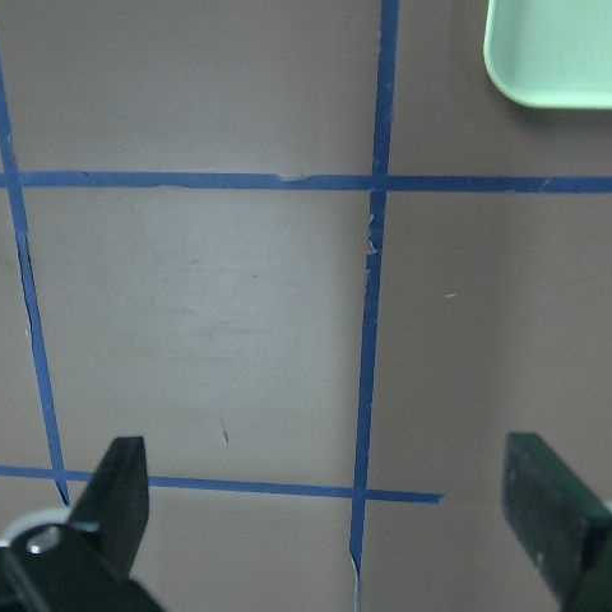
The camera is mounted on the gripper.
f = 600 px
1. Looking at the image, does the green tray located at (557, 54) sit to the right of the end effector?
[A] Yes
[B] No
[A]
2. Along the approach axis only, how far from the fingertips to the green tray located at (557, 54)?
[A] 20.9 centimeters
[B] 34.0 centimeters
[A]
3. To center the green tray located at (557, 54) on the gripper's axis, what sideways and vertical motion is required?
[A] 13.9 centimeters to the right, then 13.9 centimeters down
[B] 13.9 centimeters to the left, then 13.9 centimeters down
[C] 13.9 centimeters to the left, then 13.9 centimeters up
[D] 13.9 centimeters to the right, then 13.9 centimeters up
[D]
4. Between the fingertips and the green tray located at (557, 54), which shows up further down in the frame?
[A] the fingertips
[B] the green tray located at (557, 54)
[A]
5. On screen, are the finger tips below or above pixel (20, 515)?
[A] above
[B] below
[A]
